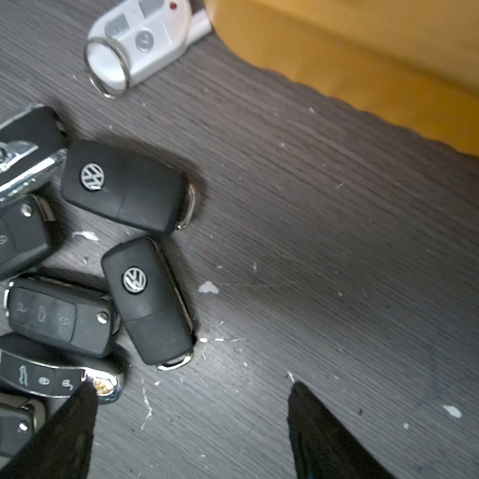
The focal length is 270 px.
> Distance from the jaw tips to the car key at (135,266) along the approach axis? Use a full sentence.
The gripper's remaining advance to be level with the car key at (135,266) is 4.9 cm.
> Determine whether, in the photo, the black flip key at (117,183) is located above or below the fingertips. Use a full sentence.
In the photo, the black flip key at (117,183) is above the fingertips.
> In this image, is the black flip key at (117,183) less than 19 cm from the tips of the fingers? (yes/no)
yes
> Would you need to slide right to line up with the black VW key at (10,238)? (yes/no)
no
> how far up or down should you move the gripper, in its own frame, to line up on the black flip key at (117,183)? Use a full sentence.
For the arm to point straight at the black flip key at (117,183), its up/down shift in the gripper's frame is 5.3 cm up.
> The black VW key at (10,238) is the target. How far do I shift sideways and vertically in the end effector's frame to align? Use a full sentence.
The in-plane displacement from the gripper axis to the black VW key at (10,238) amounts to 10.2 cm to the left and 2.5 cm up.
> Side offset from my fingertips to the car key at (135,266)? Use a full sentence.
Laterally, the car key at (135,266) lies away from the gripper tips by 3.2 cm to the left.
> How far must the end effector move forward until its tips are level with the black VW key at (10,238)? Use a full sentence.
Only counting the approach direction, the black VW key at (10,238) is forward of the fingertip plane by 6.5 cm.
